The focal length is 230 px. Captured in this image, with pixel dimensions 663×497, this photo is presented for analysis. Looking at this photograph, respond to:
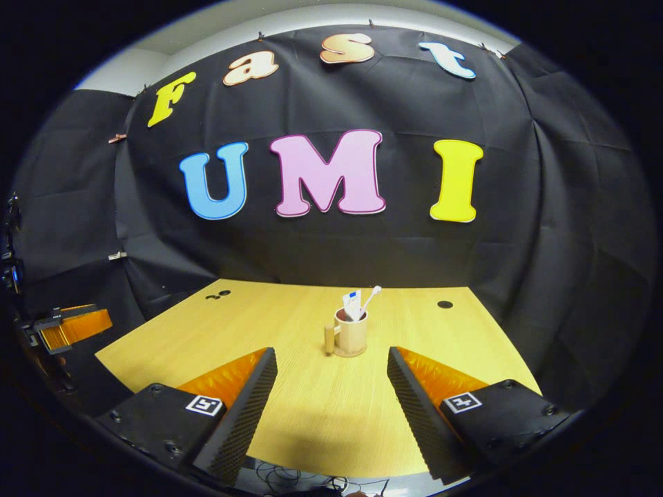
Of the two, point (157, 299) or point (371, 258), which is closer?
point (371, 258)

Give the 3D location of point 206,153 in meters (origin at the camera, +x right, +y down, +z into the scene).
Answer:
(-0.469, -0.416, 0.676)

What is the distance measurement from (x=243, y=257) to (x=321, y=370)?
2.095 feet

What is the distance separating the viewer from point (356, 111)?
57.5 cm

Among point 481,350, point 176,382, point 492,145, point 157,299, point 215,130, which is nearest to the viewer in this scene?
point 176,382

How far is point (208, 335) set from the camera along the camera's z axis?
0.521 metres

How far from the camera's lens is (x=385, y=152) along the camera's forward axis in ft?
2.023

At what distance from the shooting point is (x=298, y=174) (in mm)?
674

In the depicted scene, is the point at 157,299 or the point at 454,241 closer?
the point at 454,241

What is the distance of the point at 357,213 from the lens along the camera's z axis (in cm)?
70.3

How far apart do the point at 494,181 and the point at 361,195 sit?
46.6 cm

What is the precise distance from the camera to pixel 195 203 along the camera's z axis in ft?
2.489

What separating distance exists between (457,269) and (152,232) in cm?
135.6

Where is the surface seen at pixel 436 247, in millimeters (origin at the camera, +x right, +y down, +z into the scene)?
(361, -6, 699)

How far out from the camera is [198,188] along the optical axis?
28.74 inches

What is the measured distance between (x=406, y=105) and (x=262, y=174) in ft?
1.803

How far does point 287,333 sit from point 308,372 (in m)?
0.180

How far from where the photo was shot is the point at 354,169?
648 mm

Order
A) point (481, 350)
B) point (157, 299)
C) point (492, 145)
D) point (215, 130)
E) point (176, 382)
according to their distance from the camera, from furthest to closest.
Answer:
point (157, 299) > point (215, 130) > point (492, 145) > point (481, 350) > point (176, 382)

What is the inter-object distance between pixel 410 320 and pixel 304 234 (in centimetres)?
47.4

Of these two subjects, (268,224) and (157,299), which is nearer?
(268,224)

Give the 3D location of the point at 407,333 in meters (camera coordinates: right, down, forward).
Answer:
(0.207, 0.257, 0.536)

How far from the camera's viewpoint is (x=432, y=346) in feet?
1.505
